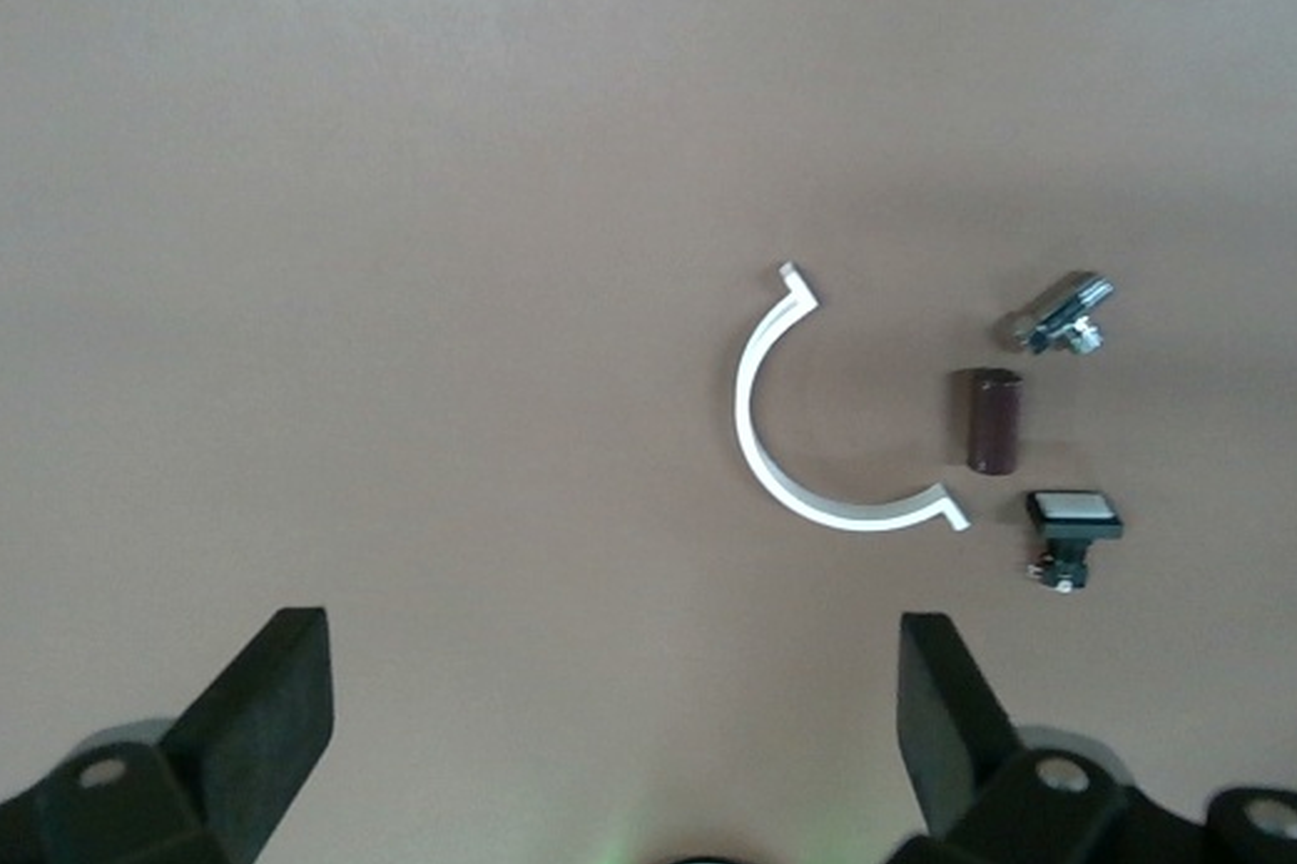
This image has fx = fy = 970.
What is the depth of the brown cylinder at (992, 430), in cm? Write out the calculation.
Physical span ≈ 6.5 cm
Edges: (990, 474), (997, 370)
Span in the image = sqrt((997 - 990)^2 + (474 - 370)^2) = 104 px
Depth = focal length * physical span / span in the image = 970 * 6.5 / 104 = 60.6 cm
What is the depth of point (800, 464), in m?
0.62
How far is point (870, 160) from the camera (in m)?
0.57
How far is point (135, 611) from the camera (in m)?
0.67
